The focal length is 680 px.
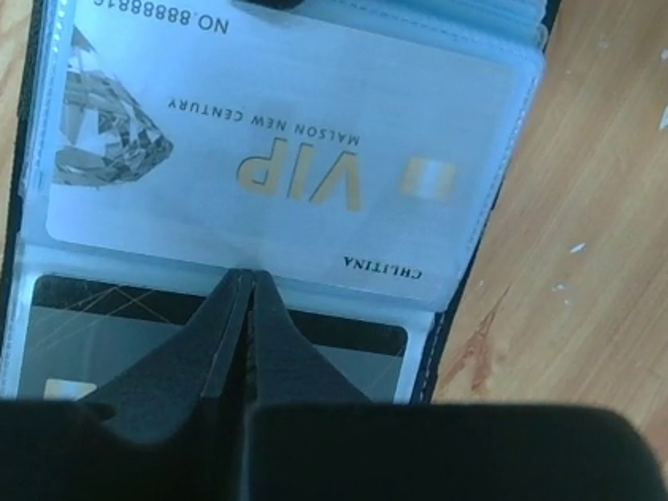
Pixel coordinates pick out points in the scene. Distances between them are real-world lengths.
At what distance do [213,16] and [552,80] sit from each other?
7.8cm

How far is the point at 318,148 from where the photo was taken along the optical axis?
13.6 cm

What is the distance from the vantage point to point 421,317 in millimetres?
161

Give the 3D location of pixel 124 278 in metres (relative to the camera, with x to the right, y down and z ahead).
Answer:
(-0.044, 0.006, 0.141)

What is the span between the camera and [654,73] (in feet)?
0.523

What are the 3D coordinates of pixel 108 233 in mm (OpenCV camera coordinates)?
(-46, -3, 135)

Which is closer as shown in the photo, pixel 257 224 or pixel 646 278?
pixel 257 224

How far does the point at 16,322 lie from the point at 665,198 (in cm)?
15.3

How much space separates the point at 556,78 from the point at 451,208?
1.55 inches

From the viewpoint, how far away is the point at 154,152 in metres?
0.130

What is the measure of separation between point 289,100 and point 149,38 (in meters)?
0.029

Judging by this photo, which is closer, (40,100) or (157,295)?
(40,100)

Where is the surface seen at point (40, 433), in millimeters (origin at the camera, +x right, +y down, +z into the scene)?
(-14, 9, 32)

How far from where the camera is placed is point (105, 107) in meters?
0.125

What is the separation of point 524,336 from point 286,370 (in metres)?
0.102

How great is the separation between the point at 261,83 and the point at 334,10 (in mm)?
20

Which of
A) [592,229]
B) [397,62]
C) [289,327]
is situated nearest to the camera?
[289,327]

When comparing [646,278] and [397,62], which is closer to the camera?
[397,62]

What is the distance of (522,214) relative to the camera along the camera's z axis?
165 mm

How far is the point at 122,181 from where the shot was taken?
13.1cm

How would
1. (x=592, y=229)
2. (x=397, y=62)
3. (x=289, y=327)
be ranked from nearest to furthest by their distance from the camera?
1. (x=289, y=327)
2. (x=397, y=62)
3. (x=592, y=229)

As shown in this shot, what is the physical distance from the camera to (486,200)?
0.486ft

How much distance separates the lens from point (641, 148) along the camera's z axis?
166 mm
